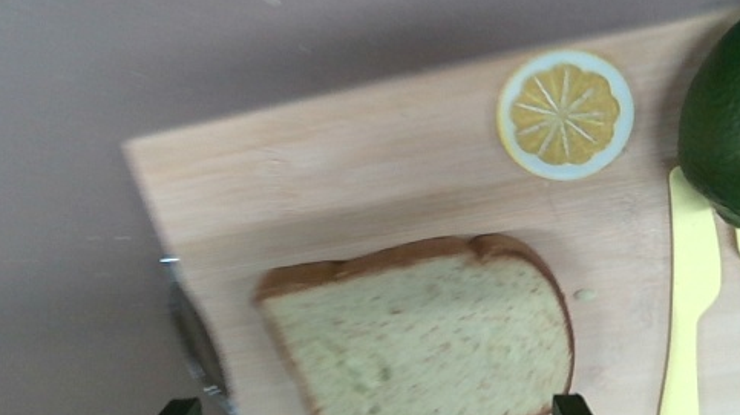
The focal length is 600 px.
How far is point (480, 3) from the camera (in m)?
0.255
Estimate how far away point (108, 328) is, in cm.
33.5
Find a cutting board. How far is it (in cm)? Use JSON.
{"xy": [356, 172], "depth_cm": 27.8}
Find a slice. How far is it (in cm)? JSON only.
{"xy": [426, 340], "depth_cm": 29.0}
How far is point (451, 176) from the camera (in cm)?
27.6
